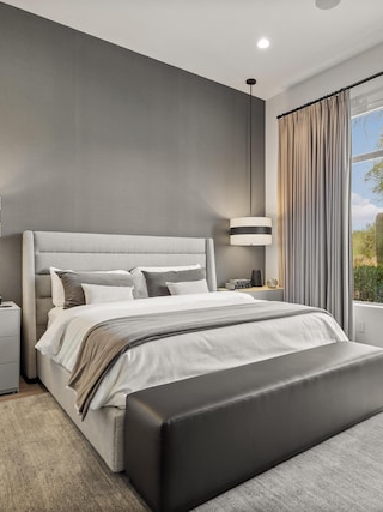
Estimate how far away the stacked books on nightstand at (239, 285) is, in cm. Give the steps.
Endpoints: (225, 285), (250, 283)
True size ≈ 30.4 cm
Size in the image = √((250 − 225)² + (285 − 283)²) = 25 px
Focal length ≈ 390 px
Distance = focal length × true size / size in the image = 390 × 30.4 / 25 = 474.2 cm
